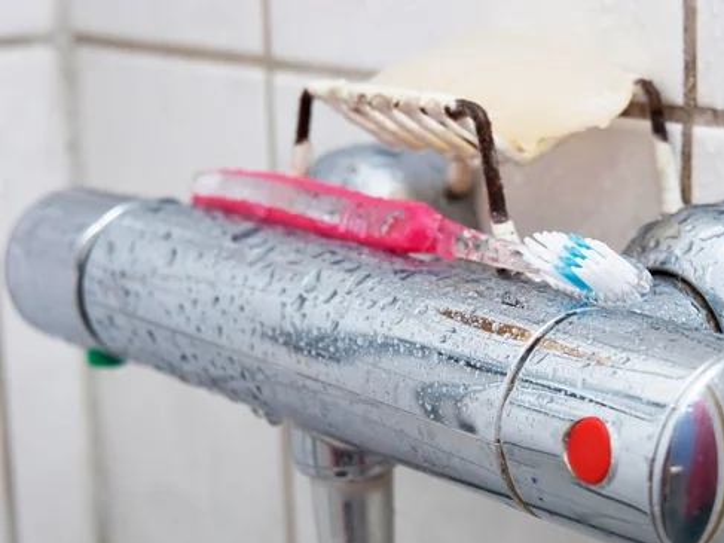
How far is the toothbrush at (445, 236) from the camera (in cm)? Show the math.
Edges: (196, 175), (650, 288)
True span across the line of sight: about 11.2 cm
Span in pixels = sqrt((650 - 196)^2 + (288 - 175)^2) = 468 px
Focal length: about 2040 px
Distance = focal length * true span / span in pixels = 2040 * 11.2 / 468 = 48.8 cm
